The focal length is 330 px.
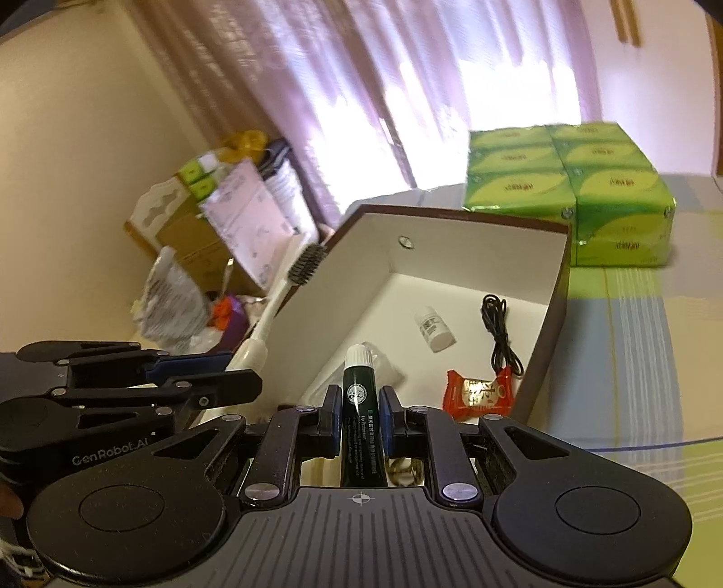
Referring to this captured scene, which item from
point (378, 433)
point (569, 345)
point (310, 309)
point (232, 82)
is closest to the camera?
point (378, 433)

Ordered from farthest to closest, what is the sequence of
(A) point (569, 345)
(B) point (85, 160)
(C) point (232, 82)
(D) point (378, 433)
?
(C) point (232, 82) → (B) point (85, 160) → (A) point (569, 345) → (D) point (378, 433)

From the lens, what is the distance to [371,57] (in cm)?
95.1

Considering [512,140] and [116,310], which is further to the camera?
[116,310]

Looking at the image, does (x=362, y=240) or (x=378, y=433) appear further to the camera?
(x=362, y=240)

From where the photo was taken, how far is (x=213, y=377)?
0.144m

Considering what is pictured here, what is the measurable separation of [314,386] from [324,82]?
1.273 meters

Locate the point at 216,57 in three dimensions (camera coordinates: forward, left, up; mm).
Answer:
(1125, 647, 1183)

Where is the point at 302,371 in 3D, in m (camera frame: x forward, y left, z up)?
(0.364, 0.058, -0.063)

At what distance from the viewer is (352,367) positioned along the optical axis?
0.438ft

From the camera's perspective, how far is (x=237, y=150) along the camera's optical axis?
50.37 inches

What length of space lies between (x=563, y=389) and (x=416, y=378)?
15.1cm

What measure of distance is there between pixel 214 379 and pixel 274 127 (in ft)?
5.081

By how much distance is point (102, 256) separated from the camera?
114.0cm

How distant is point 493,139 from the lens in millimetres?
427

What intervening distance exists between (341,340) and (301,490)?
35.4 cm

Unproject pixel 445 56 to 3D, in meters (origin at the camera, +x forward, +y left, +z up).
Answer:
(0.806, -0.280, 0.807)

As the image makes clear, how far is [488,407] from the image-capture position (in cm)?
27.2

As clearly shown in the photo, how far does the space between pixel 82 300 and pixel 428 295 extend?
139.5 cm

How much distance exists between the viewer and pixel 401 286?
439 millimetres

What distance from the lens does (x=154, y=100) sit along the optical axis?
4.124ft

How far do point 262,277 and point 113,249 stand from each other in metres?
0.769
